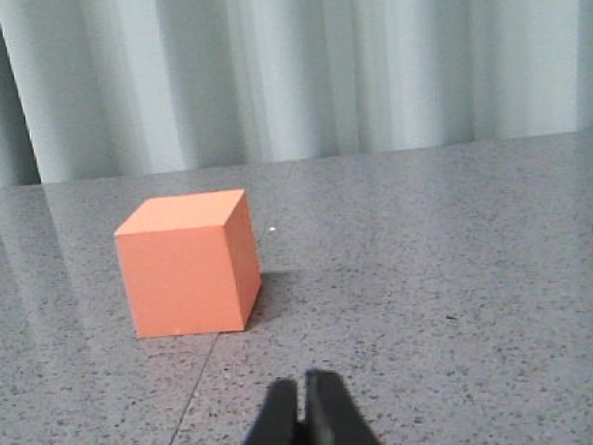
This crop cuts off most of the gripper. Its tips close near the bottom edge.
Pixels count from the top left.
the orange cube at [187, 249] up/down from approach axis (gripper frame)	Down 6 cm.
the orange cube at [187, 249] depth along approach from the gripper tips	24 cm.
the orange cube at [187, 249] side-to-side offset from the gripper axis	Left 6 cm.
